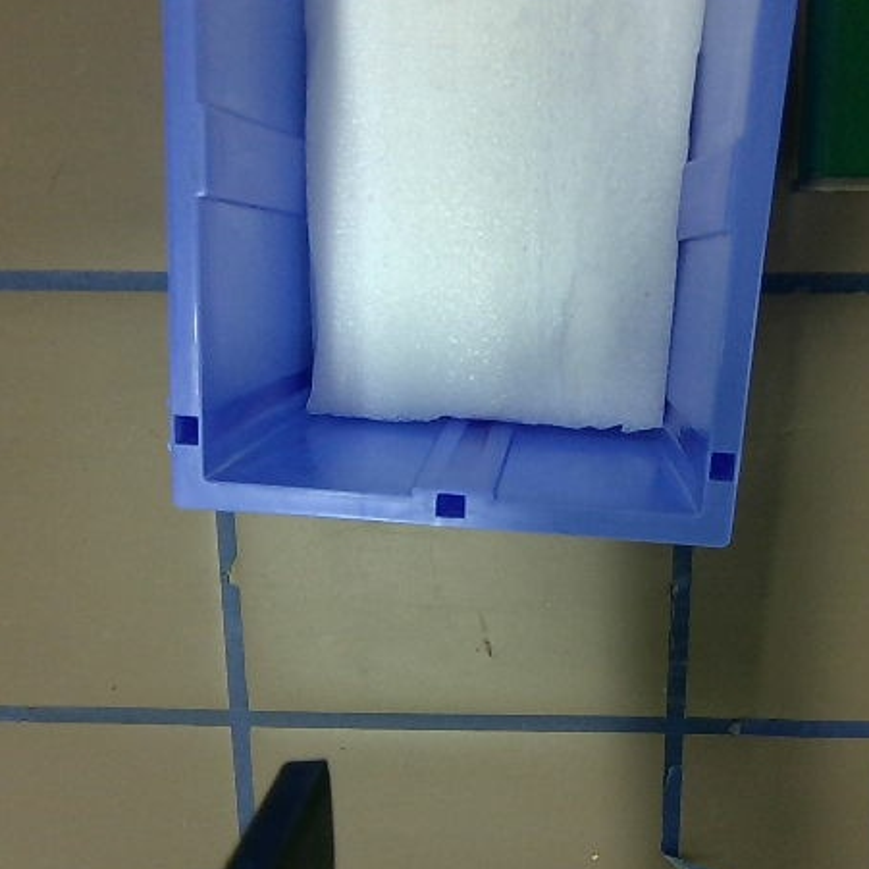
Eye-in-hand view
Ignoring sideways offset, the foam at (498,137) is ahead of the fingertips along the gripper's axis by 242 mm.
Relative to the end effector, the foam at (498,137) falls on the left.
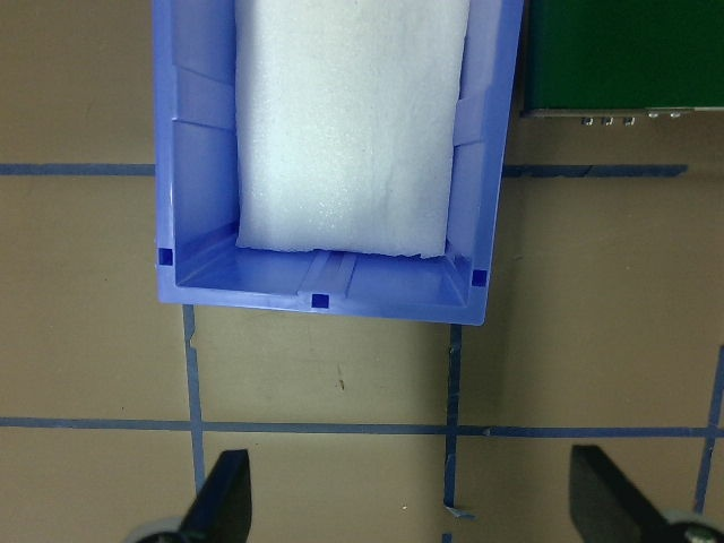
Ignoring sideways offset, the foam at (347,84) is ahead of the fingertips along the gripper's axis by 243 mm.
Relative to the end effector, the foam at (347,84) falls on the left.
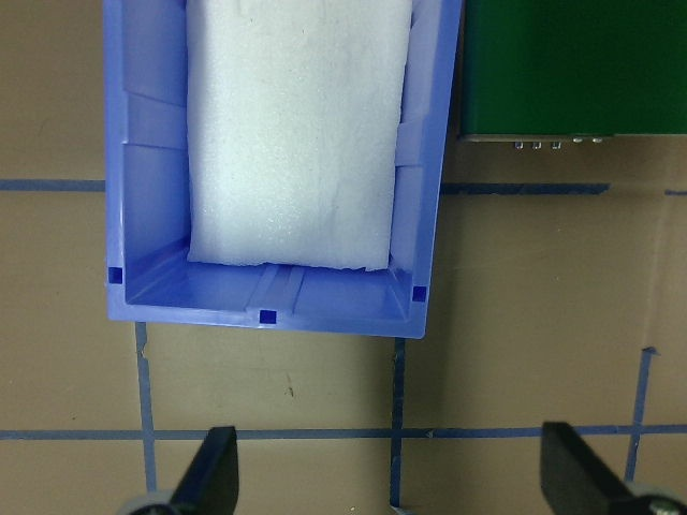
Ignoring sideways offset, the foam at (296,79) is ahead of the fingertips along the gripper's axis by 239 mm.
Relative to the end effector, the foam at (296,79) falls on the left.
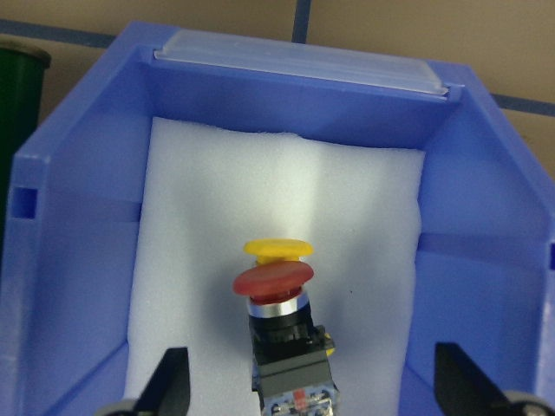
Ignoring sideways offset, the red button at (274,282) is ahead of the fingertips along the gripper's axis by 32 mm.
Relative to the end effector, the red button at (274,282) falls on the left.
